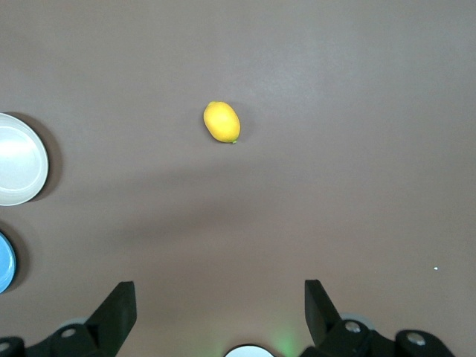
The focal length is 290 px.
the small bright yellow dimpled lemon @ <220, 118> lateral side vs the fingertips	Left.
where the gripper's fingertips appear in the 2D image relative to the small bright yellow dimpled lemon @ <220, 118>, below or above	Below.
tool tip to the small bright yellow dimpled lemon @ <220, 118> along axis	0.404 m.
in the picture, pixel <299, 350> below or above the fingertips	Below.
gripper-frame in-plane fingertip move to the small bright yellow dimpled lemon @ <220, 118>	0.022 m left, 0.130 m up.
